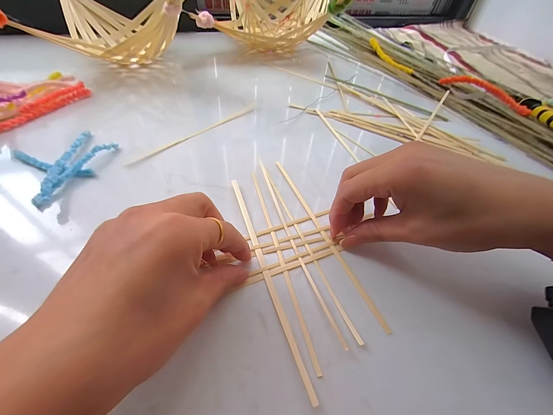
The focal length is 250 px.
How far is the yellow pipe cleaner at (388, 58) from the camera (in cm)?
44.3
